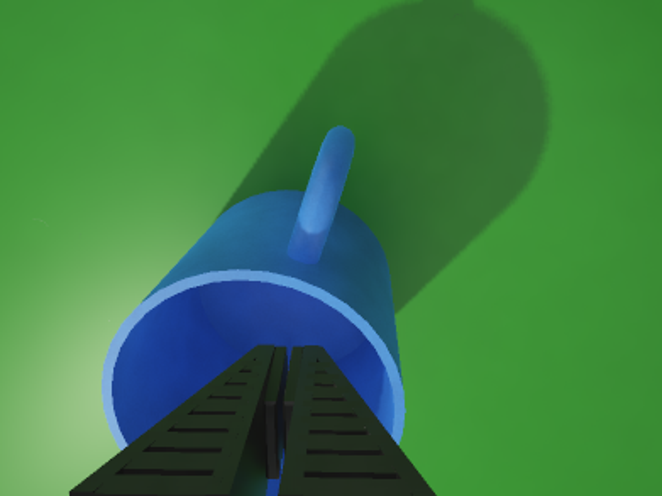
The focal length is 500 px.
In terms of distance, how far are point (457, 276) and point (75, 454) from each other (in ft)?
0.718

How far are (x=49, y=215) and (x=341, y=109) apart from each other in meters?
0.138

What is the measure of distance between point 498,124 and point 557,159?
29 millimetres

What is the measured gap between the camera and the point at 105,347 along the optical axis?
24.8 centimetres

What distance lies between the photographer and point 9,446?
10.78 inches

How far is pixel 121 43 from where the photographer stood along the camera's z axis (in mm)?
196

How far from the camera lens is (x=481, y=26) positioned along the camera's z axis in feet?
0.607

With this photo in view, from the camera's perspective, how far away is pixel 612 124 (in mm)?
195

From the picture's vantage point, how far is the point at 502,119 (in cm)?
19.7

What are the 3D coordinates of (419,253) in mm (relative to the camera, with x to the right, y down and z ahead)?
(39, 2, 220)

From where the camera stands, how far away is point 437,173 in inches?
8.14

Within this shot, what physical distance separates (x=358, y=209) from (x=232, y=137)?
0.060 metres

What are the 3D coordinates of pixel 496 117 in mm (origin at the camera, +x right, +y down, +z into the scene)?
(67, -53, 197)

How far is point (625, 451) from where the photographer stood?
25.0 centimetres
